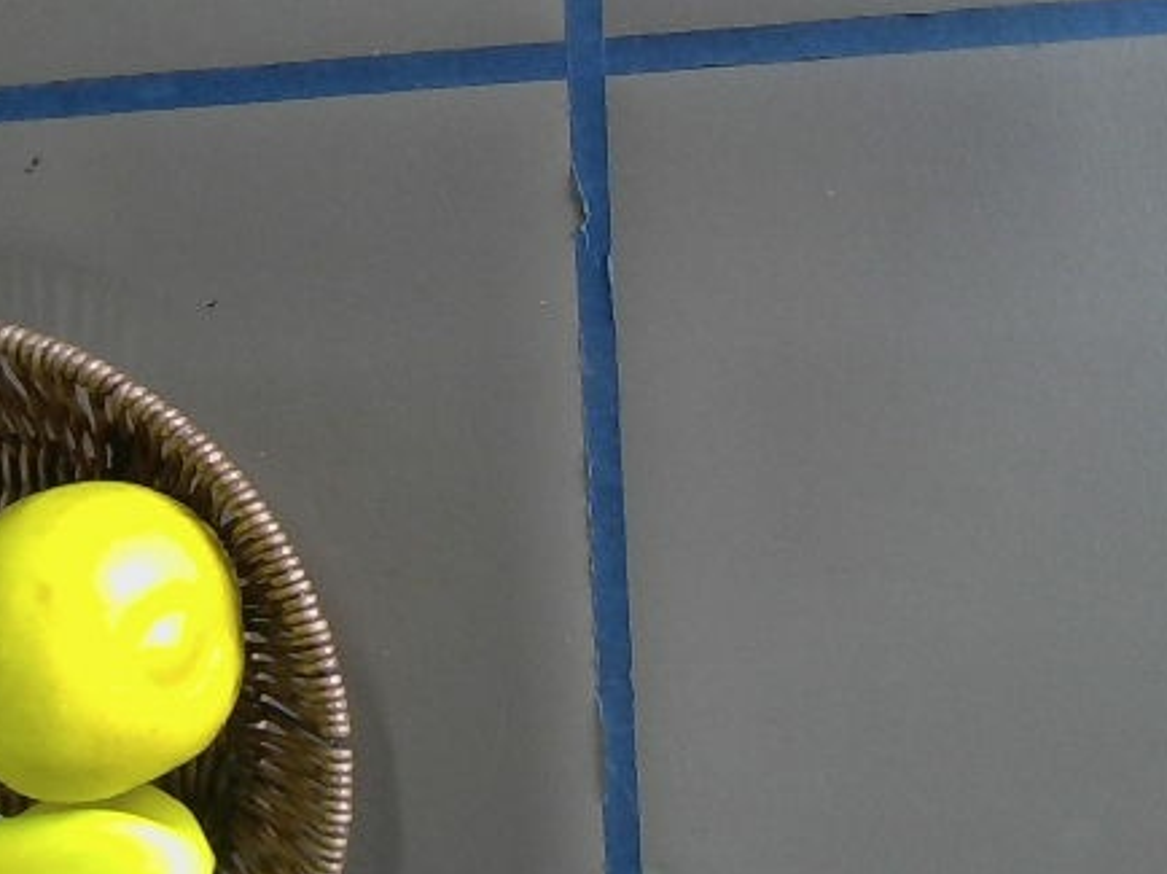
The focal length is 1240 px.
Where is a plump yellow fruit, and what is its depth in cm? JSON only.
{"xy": [84, 617], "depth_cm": 28.4}
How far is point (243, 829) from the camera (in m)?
0.347
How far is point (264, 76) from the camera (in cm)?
34.5
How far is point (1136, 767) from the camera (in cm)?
33.9
